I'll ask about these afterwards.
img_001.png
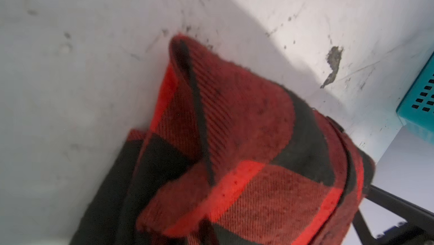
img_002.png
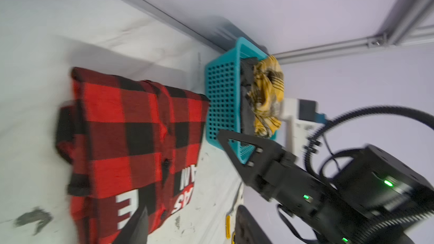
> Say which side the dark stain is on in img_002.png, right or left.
Left.
